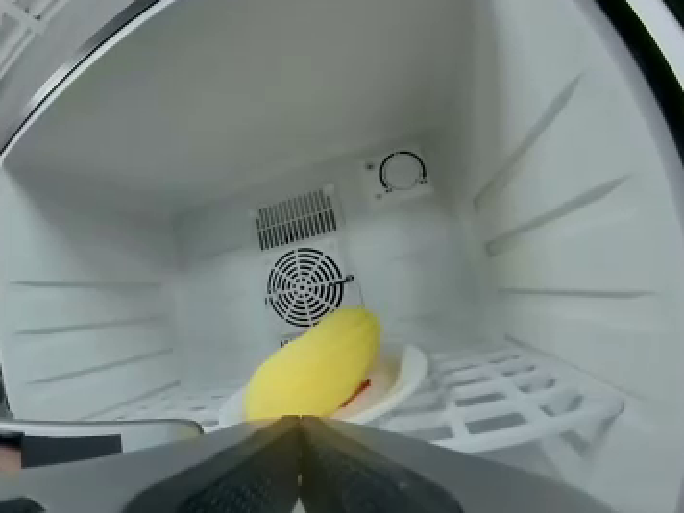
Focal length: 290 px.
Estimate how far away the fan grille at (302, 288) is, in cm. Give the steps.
Physical span ≈ 8.0 cm
Endpoints: (277, 314), (331, 259)
Span in the image = √((331 − 277)² + (314 − 259)²) = 77 px
Distance = focal length × physical span ÷ span in the image = 290 × 8.0 ÷ 77 = 30.1 cm
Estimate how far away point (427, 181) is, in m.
0.27
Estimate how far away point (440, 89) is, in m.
0.20
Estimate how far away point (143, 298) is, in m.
0.30
